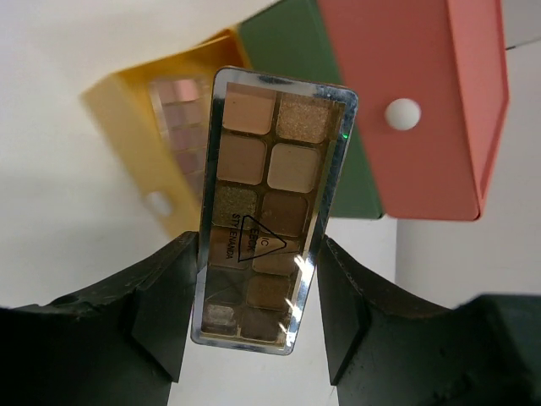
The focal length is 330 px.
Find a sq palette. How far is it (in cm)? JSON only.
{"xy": [281, 130], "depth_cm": 11.9}
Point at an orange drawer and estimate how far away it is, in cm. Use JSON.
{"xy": [431, 52], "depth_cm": 19.4}
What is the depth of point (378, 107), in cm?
22.9
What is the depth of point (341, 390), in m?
0.10
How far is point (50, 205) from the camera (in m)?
0.23
